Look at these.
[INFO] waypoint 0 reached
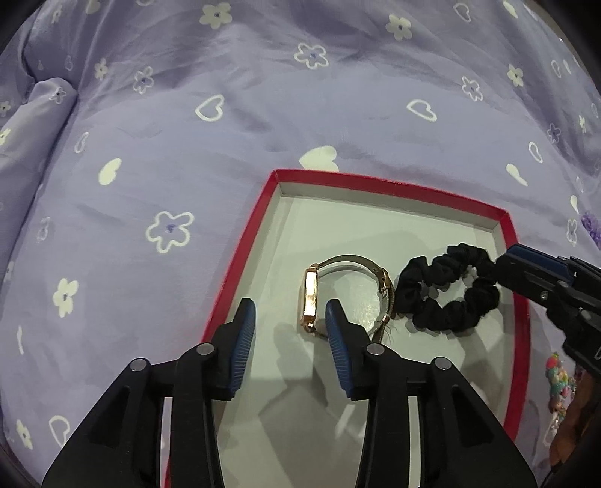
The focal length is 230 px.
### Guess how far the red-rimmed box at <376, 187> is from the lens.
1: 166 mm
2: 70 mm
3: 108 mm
1

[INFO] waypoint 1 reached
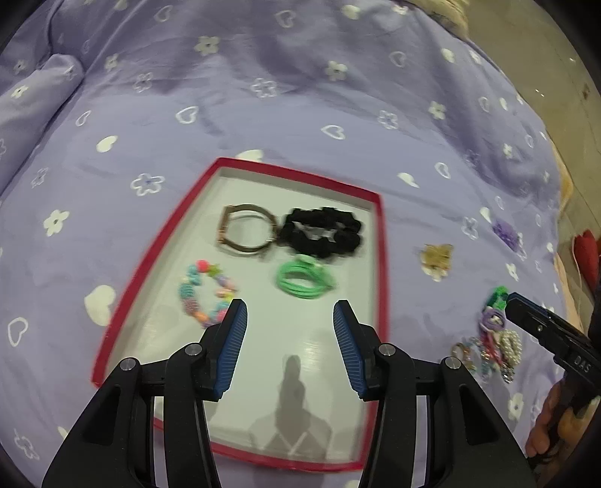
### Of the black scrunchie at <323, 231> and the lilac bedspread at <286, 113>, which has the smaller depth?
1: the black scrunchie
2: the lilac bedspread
1

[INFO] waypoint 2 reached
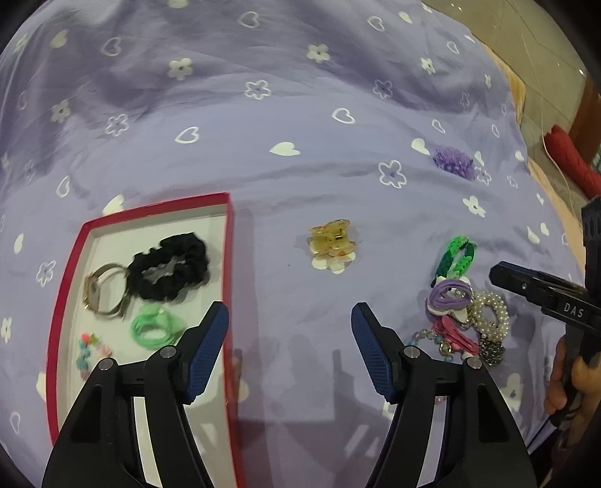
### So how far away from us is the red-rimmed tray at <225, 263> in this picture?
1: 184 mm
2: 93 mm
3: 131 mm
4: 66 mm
1

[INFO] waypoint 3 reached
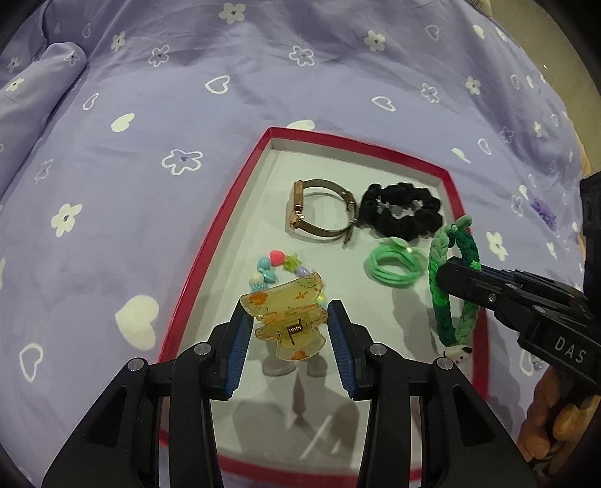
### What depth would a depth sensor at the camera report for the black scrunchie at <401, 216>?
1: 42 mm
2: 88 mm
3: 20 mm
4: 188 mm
4

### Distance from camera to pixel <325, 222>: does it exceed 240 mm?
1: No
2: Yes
1

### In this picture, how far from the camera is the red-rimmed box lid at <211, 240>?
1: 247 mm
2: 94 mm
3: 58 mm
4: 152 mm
4

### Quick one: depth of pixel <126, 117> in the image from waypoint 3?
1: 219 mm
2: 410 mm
1

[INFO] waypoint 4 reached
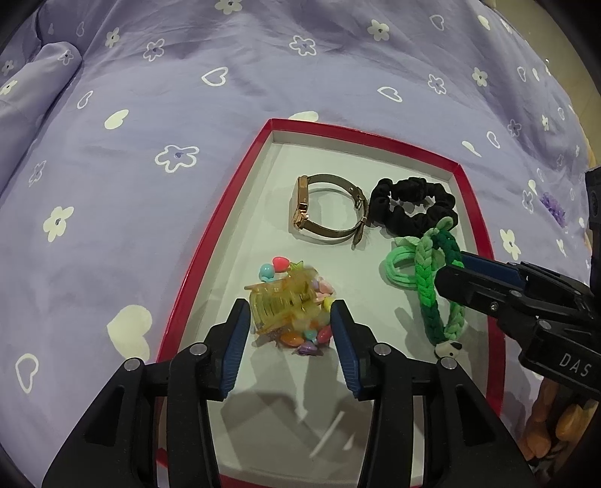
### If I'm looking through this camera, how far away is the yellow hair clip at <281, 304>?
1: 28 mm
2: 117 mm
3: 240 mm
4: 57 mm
2

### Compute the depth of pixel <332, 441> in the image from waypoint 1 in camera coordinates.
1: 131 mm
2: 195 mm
1

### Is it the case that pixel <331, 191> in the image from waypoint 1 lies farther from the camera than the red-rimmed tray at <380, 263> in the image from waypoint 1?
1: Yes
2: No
1

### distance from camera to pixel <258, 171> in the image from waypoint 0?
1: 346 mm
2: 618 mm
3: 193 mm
3

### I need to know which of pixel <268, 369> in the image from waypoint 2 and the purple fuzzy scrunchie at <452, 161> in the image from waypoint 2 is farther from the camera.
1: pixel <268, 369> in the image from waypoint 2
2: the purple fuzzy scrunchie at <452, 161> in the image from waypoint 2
2

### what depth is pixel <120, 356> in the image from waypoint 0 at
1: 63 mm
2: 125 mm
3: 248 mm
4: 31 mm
2

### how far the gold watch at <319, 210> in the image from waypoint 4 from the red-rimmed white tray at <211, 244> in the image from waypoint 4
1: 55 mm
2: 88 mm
2

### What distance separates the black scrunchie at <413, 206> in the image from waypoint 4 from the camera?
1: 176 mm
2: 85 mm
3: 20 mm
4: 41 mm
1

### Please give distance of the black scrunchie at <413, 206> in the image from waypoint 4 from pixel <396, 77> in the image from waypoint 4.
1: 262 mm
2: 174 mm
1

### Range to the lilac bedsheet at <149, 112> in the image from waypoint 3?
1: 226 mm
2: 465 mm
1

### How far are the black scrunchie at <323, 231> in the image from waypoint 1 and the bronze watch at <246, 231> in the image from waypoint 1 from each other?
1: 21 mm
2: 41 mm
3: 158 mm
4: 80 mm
4

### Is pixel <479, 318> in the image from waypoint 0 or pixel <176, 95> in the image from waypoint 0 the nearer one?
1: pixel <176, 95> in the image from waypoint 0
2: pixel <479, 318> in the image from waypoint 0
2

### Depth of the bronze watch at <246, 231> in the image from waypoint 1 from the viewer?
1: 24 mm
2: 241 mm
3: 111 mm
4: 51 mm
2

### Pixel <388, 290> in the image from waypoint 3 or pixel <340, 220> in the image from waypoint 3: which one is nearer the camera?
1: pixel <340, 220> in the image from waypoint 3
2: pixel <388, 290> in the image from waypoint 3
2

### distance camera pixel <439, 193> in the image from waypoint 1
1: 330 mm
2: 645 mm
1

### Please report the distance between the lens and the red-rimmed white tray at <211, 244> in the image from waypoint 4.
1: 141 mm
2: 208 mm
1

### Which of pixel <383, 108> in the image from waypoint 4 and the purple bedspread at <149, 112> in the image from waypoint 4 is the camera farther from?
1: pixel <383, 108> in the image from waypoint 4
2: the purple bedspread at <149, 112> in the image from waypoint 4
1

